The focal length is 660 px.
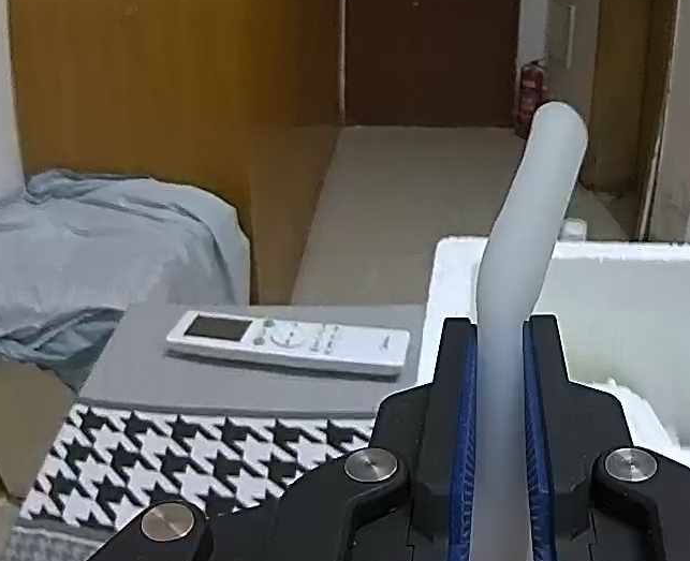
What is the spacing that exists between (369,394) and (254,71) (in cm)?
117.4

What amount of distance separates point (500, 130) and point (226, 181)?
2.744 m

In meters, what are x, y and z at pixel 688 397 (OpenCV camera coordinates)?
(0.179, 0.069, 0.318)

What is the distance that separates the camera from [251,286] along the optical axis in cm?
154.7

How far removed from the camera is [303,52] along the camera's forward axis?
7.277ft

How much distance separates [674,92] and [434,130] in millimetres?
2045

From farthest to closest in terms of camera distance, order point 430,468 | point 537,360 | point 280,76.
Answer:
point 280,76 → point 537,360 → point 430,468

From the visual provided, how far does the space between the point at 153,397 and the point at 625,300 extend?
0.339 meters

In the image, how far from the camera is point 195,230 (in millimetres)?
1336

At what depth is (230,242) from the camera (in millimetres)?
1418

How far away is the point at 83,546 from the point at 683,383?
351 millimetres

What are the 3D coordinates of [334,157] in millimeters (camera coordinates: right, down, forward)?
(-62, -641, 3443)

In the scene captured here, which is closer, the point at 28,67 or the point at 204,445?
the point at 204,445

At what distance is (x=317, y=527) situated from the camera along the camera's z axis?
7.5 cm

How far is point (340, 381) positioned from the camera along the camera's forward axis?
492 mm

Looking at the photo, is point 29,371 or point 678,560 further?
point 29,371

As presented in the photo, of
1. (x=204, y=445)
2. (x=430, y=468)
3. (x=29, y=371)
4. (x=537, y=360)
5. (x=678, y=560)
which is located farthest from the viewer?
(x=29, y=371)

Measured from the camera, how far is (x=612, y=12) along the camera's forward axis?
98.52 inches

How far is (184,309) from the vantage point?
0.593 metres

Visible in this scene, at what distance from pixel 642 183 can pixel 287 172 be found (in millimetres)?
1446

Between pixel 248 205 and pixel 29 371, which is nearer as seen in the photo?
pixel 29 371

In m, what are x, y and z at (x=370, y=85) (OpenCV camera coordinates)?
(0.136, -1.153, 3.817)

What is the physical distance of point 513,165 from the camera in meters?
3.229
